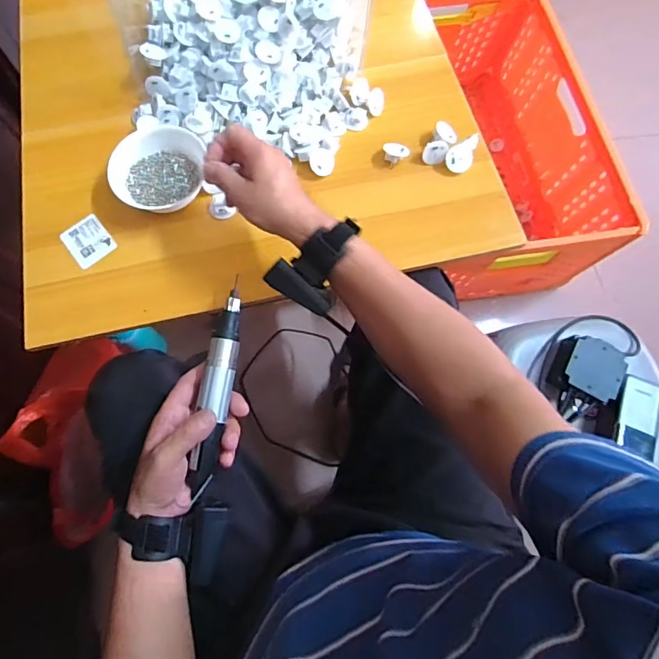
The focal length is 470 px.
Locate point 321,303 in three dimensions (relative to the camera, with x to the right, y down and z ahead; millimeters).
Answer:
(-10, -30, 457)

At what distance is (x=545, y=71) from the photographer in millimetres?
988

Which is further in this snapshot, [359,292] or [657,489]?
[359,292]

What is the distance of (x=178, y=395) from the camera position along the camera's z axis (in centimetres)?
47.8

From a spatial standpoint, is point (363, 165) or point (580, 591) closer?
point (580, 591)

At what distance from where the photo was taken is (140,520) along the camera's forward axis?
1.433ft

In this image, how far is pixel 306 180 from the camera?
0.577m

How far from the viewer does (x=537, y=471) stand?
0.321 meters

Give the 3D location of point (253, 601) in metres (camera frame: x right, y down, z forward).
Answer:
(-0.078, 0.257, 0.488)

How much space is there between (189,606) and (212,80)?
1.917ft

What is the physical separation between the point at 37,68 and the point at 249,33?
30.9 centimetres

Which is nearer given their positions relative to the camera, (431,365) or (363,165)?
(431,365)

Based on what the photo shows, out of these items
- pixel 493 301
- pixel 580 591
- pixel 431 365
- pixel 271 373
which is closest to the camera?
pixel 580 591

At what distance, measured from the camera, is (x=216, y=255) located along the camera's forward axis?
548mm

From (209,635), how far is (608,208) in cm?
92.6

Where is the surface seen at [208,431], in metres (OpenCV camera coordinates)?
(-0.113, 0.089, 0.436)

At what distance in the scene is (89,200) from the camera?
1.803 feet

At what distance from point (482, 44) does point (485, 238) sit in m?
0.820

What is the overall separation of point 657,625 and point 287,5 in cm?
64.9

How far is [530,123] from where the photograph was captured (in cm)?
108.2

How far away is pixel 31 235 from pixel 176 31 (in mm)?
318

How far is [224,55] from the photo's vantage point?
542 mm

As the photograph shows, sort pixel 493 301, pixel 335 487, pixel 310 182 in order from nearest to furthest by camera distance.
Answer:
pixel 310 182 → pixel 335 487 → pixel 493 301
